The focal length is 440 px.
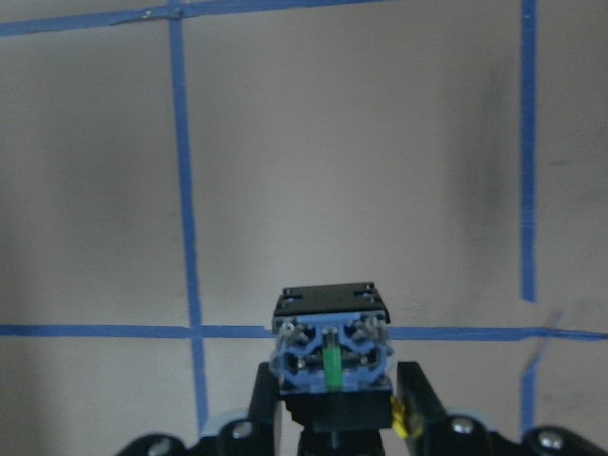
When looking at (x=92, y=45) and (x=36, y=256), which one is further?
(x=36, y=256)

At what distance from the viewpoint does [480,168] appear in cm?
30.0

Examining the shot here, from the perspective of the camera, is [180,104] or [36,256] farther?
[36,256]

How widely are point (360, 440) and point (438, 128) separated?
0.735 ft

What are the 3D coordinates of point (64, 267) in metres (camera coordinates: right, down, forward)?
(-0.190, 0.030, 0.347)

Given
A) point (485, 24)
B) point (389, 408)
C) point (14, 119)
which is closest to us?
point (389, 408)

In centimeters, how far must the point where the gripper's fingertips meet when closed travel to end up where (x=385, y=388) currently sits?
3.5

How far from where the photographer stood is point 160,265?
1.104 ft

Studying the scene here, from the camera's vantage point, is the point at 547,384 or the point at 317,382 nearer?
the point at 317,382

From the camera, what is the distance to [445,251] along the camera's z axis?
0.309m

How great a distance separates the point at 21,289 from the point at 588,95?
1.444ft

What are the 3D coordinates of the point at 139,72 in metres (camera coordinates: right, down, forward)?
(-0.121, -0.115, 0.322)

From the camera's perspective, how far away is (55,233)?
345 millimetres

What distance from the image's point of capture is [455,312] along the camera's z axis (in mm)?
313

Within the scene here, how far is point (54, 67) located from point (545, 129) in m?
0.354

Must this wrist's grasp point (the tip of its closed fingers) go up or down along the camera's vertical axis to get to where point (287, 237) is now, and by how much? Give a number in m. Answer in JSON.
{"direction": "up", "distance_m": 0.052}

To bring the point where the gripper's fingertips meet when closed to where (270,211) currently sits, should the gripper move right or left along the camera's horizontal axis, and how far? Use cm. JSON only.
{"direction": "left", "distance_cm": 3.8}

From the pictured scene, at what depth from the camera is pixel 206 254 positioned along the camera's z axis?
0.331 m

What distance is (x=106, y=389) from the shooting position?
0.354m

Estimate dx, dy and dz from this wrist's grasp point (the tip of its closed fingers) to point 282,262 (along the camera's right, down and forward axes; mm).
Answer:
(-29, -33, 164)

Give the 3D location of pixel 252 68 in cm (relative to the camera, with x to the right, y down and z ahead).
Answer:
(-3.7, -11.3, 31.1)

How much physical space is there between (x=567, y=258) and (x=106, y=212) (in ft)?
1.096

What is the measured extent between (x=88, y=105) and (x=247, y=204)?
0.141m

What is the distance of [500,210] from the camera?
30.1 centimetres

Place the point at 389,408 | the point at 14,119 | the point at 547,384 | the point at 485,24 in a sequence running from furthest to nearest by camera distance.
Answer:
the point at 14,119 > the point at 547,384 > the point at 485,24 > the point at 389,408

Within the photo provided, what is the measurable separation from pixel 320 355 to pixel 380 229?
0.191 m

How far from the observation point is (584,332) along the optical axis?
0.993 feet
